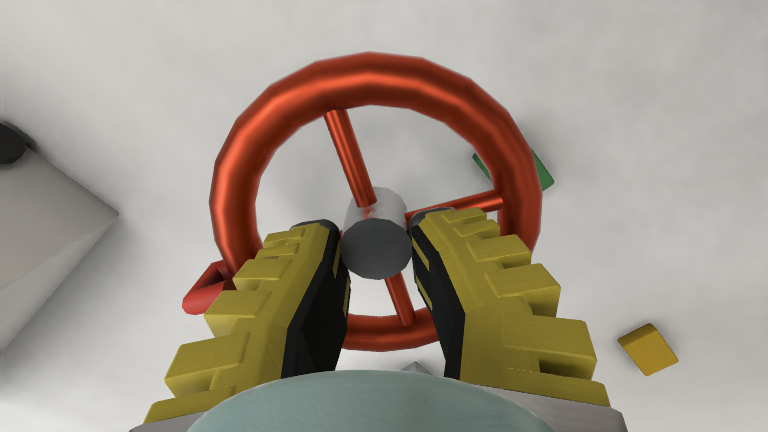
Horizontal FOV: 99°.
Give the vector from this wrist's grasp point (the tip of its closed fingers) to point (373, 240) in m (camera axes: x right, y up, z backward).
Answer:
(-0.002, 0.010, 0.001)

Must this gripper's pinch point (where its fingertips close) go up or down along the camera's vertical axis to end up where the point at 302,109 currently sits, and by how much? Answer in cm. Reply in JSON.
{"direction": "up", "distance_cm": 5.1}

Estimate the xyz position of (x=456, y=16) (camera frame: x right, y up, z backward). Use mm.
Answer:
(39, 107, -179)

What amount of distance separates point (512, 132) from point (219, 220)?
0.344 feet

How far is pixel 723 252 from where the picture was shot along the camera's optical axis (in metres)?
0.25

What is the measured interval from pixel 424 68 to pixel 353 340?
0.11 m

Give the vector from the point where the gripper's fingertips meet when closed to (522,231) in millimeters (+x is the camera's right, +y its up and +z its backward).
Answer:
(52, 13, -5)

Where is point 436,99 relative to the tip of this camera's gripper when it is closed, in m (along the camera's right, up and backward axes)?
(0.017, 0.054, 0.016)

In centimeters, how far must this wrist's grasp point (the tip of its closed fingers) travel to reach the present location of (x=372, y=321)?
4.5

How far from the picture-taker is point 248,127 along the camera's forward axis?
0.343 feet

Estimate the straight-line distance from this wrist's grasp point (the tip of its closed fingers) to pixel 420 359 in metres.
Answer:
0.22

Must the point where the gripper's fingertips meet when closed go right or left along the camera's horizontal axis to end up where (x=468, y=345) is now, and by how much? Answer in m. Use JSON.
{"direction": "right", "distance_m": 0.018}

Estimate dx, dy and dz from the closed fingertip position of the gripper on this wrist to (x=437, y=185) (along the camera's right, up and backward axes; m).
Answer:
(0.037, 0.039, -0.106)

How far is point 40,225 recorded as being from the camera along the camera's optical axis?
188mm

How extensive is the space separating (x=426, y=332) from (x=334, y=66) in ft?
0.36

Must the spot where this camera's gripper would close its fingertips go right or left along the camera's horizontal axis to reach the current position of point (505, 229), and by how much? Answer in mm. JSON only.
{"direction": "right", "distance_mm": 47}

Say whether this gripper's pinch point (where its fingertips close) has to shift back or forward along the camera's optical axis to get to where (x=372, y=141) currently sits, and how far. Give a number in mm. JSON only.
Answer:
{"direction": "forward", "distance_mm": 93}

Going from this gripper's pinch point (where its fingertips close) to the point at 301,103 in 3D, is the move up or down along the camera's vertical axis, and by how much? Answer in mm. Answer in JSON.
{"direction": "up", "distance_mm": 53}

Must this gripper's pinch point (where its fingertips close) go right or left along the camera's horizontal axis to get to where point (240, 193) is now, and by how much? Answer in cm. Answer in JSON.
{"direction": "left", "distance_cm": 4.9}

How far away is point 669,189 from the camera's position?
22.5cm
